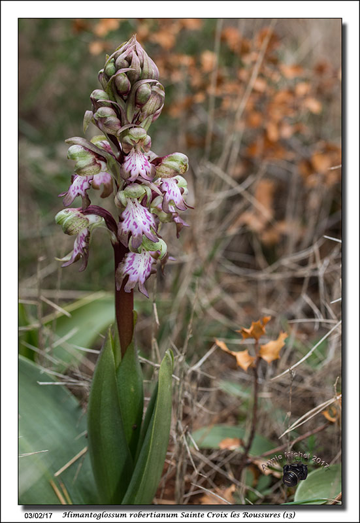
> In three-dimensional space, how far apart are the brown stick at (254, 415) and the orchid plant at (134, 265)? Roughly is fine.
0.17 m
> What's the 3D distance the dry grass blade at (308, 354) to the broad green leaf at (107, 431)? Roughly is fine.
0.15 m
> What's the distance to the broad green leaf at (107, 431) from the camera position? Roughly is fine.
0.49 m
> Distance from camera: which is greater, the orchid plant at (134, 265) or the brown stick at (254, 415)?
the brown stick
